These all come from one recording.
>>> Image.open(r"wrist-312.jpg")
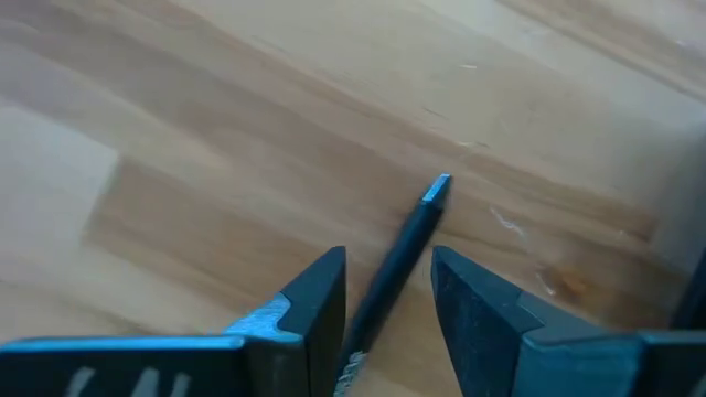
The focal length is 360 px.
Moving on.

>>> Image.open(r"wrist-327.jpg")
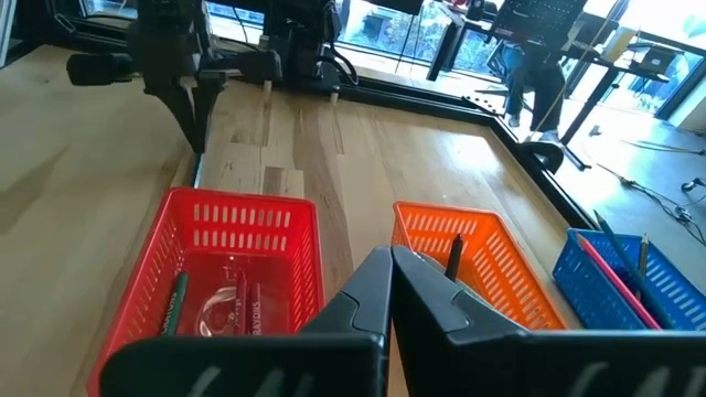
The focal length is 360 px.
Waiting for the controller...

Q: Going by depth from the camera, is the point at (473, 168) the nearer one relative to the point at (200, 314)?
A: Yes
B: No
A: B
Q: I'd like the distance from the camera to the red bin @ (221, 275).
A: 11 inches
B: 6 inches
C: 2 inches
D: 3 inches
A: A
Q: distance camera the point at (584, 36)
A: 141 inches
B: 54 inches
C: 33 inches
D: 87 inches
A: D
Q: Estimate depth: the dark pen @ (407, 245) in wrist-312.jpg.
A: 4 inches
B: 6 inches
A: A
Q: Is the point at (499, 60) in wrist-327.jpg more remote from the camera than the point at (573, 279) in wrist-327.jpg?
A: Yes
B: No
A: A
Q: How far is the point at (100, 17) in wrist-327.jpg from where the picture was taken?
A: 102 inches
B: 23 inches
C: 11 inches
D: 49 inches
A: B
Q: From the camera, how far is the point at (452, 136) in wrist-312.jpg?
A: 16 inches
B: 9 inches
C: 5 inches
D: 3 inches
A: C
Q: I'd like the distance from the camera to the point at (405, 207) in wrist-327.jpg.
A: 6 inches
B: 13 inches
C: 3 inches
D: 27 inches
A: B
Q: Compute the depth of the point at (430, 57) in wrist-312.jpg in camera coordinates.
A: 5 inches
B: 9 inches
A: A
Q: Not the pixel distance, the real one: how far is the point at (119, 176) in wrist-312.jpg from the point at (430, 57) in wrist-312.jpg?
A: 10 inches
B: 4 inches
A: B
